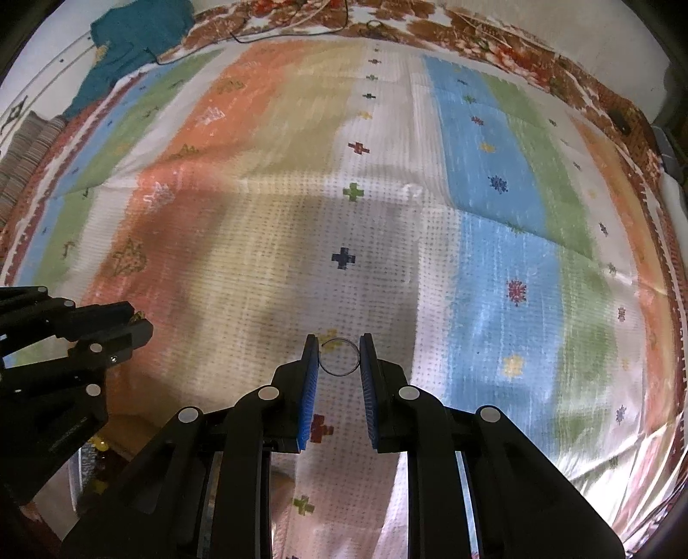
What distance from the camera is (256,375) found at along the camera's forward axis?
15.8 centimetres

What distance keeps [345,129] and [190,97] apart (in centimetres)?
25.5

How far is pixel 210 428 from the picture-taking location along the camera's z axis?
0.209 ft

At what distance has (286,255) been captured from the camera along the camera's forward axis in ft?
0.61

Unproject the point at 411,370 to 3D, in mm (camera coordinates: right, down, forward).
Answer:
(43, 57, 157)

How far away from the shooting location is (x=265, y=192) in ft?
0.68

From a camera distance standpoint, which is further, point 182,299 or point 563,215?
point 563,215

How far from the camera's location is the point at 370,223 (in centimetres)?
19.2

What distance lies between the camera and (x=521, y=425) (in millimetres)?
143

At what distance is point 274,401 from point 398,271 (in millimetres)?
129

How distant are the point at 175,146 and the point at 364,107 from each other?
0.730 feet

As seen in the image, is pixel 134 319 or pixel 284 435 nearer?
pixel 284 435

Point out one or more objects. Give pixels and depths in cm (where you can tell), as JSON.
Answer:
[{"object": "teal garment", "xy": [137, 38]}, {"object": "thin metal ring", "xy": [339, 357]}, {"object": "cloth", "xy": [494, 267], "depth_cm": 18.2}]

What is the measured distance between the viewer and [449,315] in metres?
0.17

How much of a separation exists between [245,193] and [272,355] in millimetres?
135

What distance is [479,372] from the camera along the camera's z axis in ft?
0.52

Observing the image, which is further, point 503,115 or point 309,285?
point 503,115

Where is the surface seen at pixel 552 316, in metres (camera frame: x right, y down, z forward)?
(0.179, 0.030, 0.173)
